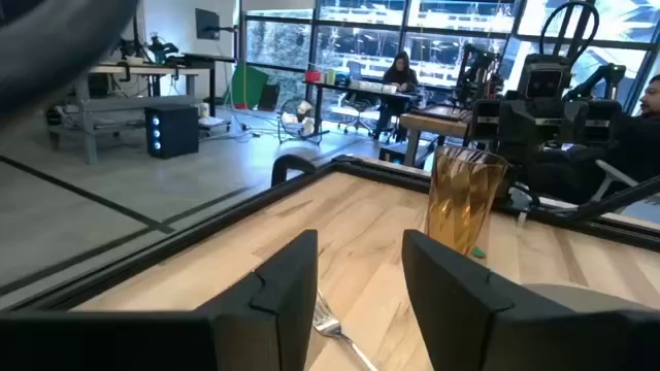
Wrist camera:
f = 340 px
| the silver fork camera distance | 33 cm |
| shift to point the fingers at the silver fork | 2 cm to the left; 18 cm down |
